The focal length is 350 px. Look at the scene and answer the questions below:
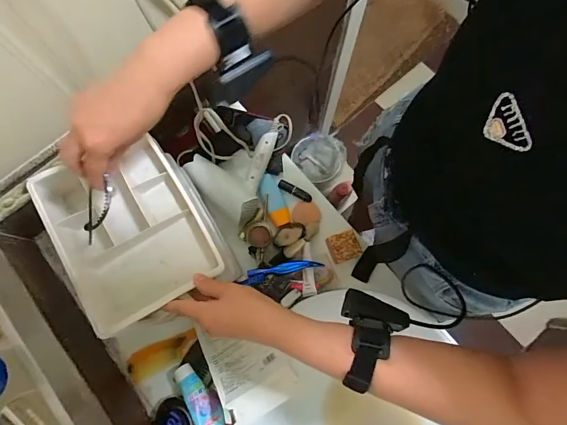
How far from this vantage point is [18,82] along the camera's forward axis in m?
0.478

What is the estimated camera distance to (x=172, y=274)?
1.585ft

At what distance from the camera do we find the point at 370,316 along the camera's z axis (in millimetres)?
404

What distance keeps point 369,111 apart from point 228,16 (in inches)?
57.74

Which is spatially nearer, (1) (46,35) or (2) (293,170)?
(1) (46,35)

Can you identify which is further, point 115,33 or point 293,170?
point 293,170

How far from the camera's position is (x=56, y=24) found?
40.3 cm

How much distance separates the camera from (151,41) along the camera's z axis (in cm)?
32.2

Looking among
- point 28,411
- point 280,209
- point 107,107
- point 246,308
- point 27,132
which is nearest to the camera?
point 28,411

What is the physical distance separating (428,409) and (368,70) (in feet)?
5.290

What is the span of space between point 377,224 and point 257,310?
1.089 ft

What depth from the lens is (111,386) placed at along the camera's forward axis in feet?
2.015

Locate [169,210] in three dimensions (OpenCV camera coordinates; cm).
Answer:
(-16.4, -0.3, 50.2)

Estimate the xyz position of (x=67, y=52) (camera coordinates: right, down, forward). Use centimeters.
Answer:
(-27.2, -20.1, 43.1)

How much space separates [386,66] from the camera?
168.8 centimetres

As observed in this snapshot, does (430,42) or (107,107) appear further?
(430,42)

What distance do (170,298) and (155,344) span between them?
274 millimetres

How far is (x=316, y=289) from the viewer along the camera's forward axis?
0.647 metres

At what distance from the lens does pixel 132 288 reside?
1.501ft

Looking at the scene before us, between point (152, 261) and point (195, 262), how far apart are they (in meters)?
0.058

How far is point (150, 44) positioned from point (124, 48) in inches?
7.83

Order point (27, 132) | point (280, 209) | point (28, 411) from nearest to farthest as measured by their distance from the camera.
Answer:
point (28, 411), point (27, 132), point (280, 209)

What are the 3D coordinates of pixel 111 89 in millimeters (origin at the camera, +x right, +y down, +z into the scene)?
(-160, -115, 321)
